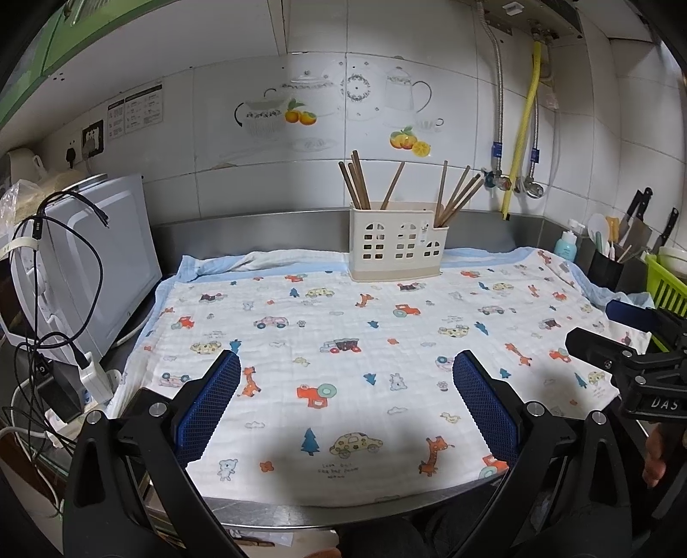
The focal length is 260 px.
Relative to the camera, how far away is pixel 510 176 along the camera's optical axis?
0.582 metres

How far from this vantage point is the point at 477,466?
0.187 m

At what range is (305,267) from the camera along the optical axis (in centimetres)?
54.9

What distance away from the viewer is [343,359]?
1.083ft

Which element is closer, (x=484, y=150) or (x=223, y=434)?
(x=223, y=434)

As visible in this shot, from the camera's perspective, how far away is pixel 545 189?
0.623 metres

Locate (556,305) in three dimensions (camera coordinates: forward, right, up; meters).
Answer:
(0.425, 0.443, -0.059)

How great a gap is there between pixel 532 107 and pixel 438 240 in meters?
0.510

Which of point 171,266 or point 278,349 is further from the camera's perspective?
point 171,266

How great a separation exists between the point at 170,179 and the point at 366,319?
1.697 ft

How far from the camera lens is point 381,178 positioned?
0.559 metres

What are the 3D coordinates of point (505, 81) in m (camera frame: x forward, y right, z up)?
(0.459, 0.423, 0.524)

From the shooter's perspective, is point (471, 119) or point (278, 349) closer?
point (278, 349)

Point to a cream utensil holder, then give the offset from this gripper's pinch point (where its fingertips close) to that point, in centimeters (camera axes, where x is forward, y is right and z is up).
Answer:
(395,247), offset (35.3, 9.1, 9.2)

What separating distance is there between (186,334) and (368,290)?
1.063ft

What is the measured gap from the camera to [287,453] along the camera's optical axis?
21.0 cm

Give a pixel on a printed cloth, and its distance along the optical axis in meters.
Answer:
[343,343], 0.358 meters

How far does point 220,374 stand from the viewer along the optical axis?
0.087m

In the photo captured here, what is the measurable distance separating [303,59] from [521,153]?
1.893ft
